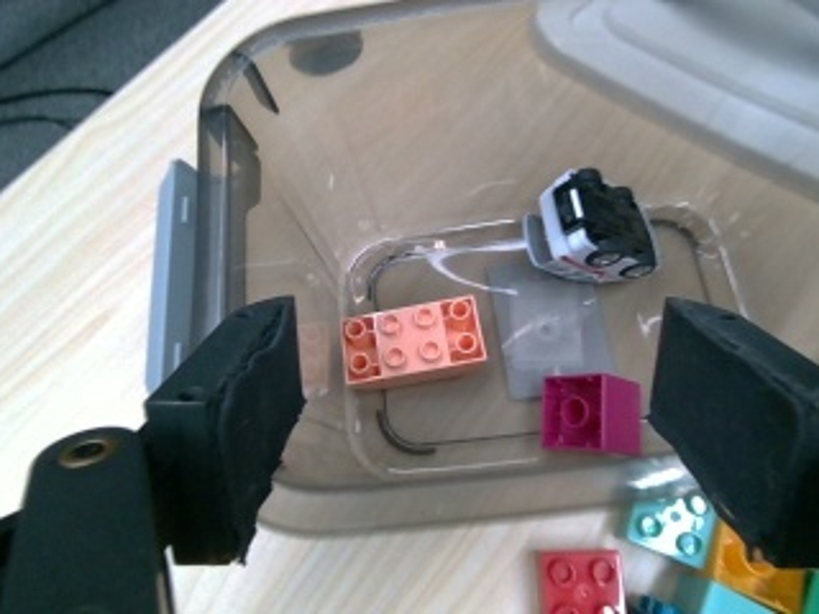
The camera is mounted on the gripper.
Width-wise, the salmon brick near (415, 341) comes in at 3.3 centimetres.
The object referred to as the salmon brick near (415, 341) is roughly 6.1 centimetres long.
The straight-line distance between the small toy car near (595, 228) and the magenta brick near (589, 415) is 7.8 centimetres.
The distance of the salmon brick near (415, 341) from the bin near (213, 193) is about 11.5 centimetres.
